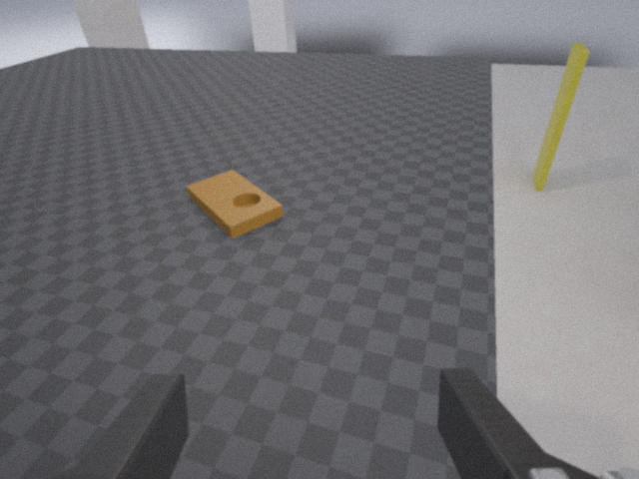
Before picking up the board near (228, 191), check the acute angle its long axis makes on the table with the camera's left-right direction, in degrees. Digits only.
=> 52
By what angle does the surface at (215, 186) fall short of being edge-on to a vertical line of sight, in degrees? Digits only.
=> 90
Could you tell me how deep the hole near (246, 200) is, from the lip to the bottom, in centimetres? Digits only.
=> 0.9
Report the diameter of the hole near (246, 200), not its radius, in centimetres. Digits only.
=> 2.6
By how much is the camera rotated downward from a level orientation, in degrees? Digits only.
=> 37
